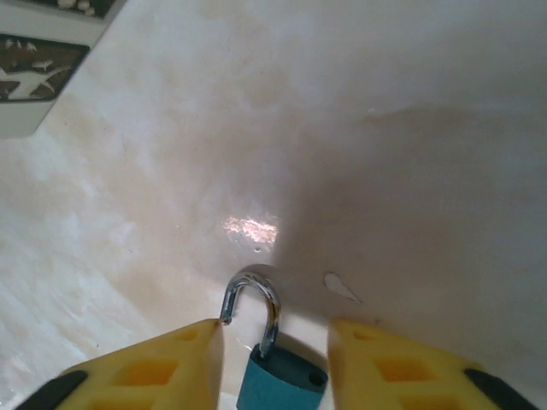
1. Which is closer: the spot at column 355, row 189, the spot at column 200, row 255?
The spot at column 355, row 189
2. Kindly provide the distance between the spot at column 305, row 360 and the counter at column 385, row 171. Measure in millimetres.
Roughly 63 mm
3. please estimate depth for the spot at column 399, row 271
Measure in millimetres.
Roughly 83 mm
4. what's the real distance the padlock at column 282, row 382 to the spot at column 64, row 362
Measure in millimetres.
Roughly 137 mm
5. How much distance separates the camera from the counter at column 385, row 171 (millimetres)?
Roughly 78 mm
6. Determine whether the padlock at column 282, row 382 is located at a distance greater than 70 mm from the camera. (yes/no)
Yes
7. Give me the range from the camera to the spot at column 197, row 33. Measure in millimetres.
Roughly 88 mm
